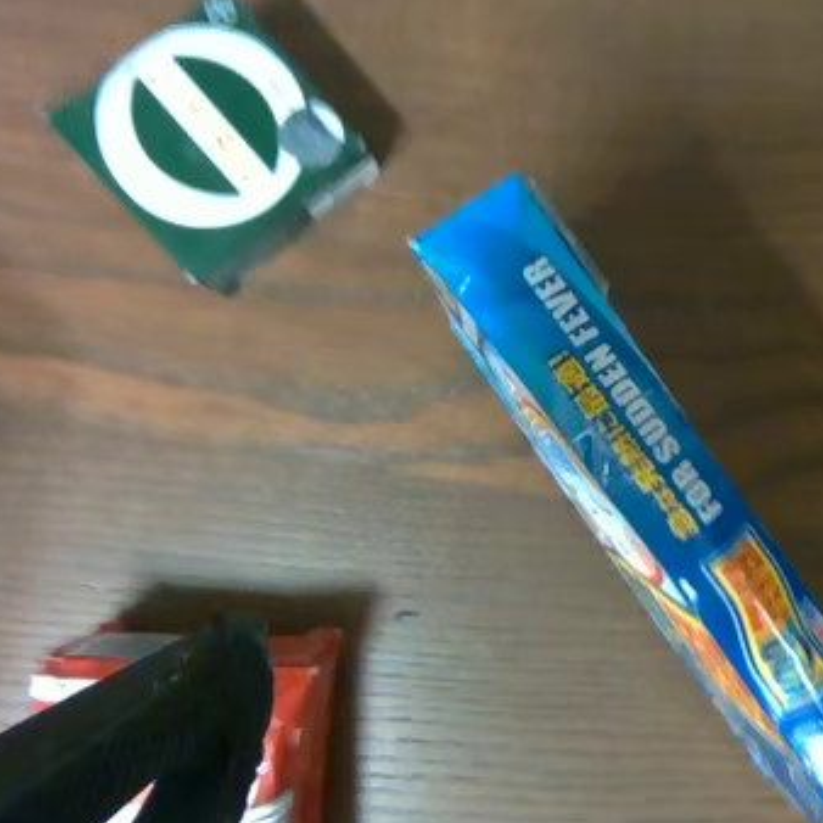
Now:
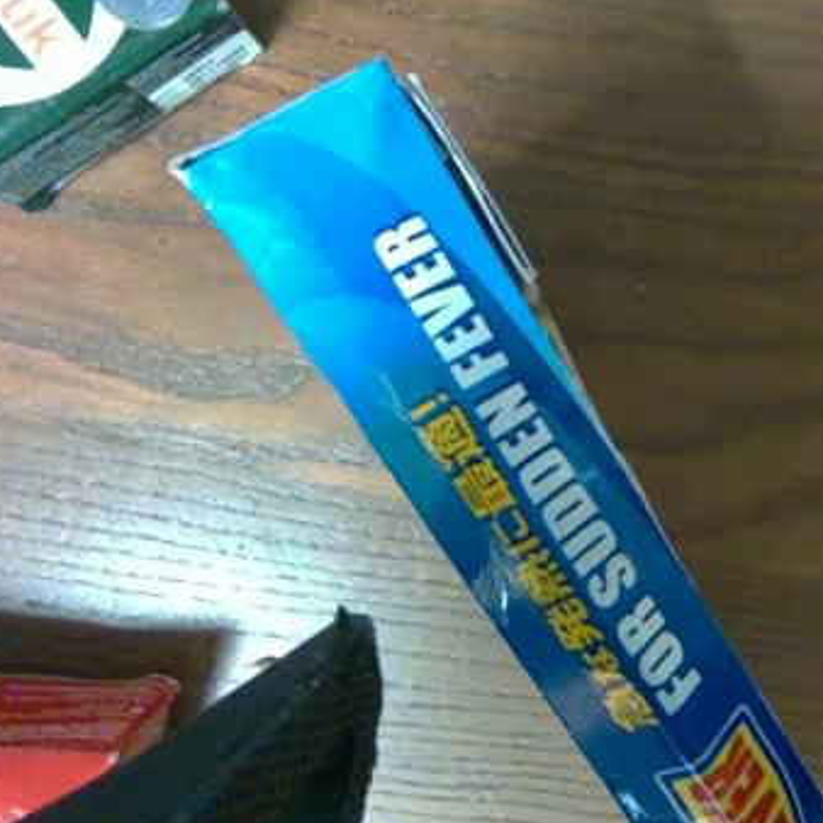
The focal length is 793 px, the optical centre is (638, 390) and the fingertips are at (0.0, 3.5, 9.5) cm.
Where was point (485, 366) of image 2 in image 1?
[587, 334]
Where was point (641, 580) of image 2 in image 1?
[682, 450]
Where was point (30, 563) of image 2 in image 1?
[229, 552]
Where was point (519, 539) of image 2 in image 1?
[613, 428]
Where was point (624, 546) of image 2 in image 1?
[671, 432]
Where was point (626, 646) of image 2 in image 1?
[678, 485]
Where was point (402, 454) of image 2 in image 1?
[544, 386]
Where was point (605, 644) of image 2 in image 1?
[665, 484]
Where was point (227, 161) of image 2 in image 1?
[436, 236]
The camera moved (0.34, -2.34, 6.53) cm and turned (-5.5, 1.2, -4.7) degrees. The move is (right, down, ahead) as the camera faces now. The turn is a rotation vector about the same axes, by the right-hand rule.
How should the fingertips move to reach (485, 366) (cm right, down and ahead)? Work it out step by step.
Same point in image 1: (587, 334)
Lens distortion: small
Without the rotation = (587, 334) rotated by (5.5, -1.2, 4.7) degrees = (578, 252)
Shift in y = 252 - 366 = -114 px
Pixels from centre = 252 - 390 = -138 px
Depth = (focal length × move down - pixels from centre × move ahead) / shift = (793 × (-2.34) - (-138) × 6.53) / (-114) = (-1855.62 - (-901.14)) / (-114) = -954.48 / (-114) = 8.4 cm
Right of the camera = (x - centre x) × depth / focal length = (485 - 638) × 8.4 / 793 = -1.6 cm
Down from the camera = (y - centre y) × depth / focal length = (366 - 390) × 8.4 / 793 = -0.3 cm
Offset = (right, down, depth) - fingertips = (-1.6, -0.3, 8.4) - (0.0, 3.5, 9.5) = (-1.6, -3.8, -1.1) cm
Between the fingers? no
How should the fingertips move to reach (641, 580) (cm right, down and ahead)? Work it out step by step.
Same point in image 1: (682, 450)
Lens distortion: small
Without the rotation = (682, 450) rotated by (5.5, -1.2, 4.7) degrees = (663, 377)
Shift in y = 377 - 580 = -203 px
Pixels from centre = 377 - 390 = -13 px
Depth = (focal length × move down - pixels from centre × move ahead) / shift = (793 × (-2.34) - (-13) × 6.53) / (-203) = (-1855.62 - (-84.89)) / (-203) = -1770.73 / (-203) = 8.7 cm
Right of the camera = (x - centre x) × depth / focal length = (641 - 638) × 8.7 / 793 = 0.0 cm
Down from the camera = (y - centre y) × depth / focal length = (580 - 390) × 8.7 / 793 = 2.1 cm
Offset = (right, down, depth) - fingertips = (0.0, 2.1, 8.7) - (0.0, 3.5, 9.5) = (0.0, -1.4, -0.8) cm
Between the fingers? maybe
